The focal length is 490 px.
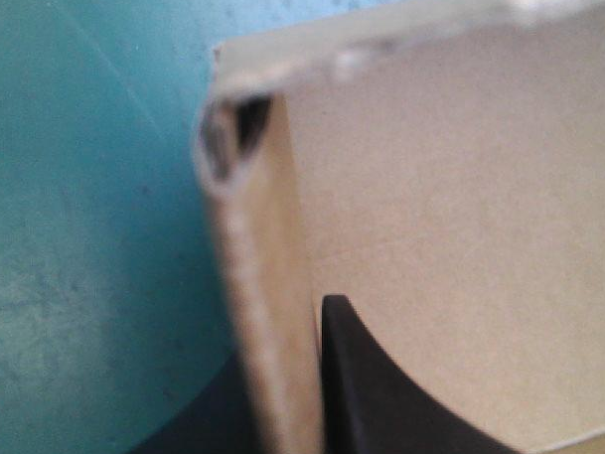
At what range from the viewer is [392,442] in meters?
0.063

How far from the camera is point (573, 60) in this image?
19.2 centimetres

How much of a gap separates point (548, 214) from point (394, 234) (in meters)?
0.065

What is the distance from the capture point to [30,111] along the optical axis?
17.3 centimetres

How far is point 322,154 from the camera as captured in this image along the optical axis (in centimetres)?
18.8

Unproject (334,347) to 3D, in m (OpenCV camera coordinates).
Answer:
(0.006, 0.022, 0.092)

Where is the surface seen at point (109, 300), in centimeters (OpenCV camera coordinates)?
(-7.1, 2.7, 18.5)

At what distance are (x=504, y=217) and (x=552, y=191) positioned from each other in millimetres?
23

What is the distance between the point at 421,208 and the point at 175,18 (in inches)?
4.63

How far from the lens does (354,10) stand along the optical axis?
0.589 ft

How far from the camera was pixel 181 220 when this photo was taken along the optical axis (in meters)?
0.184

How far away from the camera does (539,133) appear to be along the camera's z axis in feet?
0.644

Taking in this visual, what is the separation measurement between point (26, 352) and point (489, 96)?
19.9cm

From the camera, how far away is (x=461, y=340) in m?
0.207

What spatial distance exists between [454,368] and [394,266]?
1.98 inches

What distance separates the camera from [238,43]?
17.7 cm

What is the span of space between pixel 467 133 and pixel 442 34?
0.039 meters

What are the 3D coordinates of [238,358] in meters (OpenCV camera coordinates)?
(-0.011, 0.023, 0.089)
